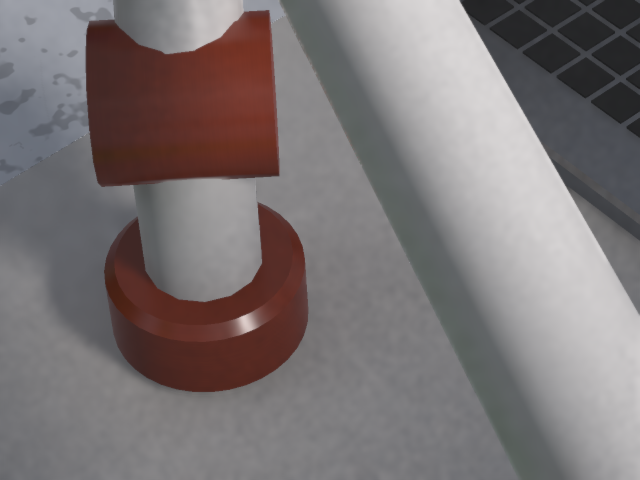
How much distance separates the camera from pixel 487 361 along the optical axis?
49.1cm

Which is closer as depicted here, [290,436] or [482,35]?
[290,436]

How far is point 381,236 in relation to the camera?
0.818 m

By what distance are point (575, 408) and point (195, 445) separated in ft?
0.989

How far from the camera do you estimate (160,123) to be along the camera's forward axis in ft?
2.253

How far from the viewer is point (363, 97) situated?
53.6 cm

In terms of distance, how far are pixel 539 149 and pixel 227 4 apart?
0.638 ft

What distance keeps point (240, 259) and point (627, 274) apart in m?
0.149

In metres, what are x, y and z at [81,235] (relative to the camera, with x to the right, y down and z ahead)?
(-0.089, -0.002, 0.825)

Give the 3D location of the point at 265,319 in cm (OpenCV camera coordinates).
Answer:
(-1.9, 2.7, 75.1)

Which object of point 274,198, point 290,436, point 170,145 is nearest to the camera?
point 170,145

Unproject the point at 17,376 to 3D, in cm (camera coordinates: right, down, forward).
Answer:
(-10.7, 4.8, 77.9)

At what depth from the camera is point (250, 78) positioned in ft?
2.249

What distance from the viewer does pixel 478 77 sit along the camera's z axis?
53.1cm

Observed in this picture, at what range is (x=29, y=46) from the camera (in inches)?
35.37

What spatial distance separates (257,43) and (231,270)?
9.2 cm

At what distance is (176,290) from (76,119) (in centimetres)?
14.1

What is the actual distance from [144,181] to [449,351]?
138 mm

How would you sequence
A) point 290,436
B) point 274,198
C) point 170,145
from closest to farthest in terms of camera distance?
point 170,145 → point 290,436 → point 274,198

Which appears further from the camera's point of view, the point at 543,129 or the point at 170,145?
the point at 543,129

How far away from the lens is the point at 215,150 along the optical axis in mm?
692

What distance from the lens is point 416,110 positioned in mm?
524

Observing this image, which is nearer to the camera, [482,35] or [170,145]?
[170,145]
